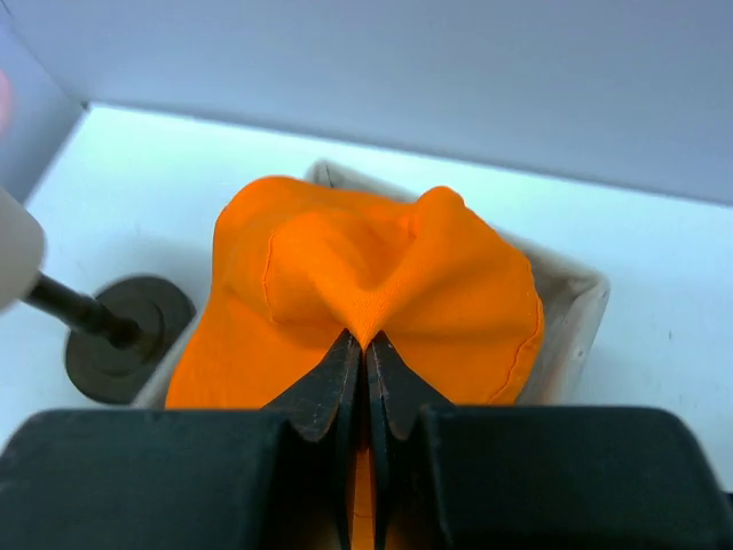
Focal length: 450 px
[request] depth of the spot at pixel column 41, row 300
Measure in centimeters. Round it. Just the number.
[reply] 37
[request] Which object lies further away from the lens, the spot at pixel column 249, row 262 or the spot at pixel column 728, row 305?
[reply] spot at pixel column 728, row 305
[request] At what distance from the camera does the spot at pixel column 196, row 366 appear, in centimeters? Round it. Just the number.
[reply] 22
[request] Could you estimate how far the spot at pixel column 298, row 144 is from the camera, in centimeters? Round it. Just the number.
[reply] 63
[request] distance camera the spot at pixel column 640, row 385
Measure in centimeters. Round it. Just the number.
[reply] 44
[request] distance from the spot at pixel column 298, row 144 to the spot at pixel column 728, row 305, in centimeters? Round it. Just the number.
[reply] 54
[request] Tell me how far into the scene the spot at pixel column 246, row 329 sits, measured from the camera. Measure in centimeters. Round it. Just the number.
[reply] 19
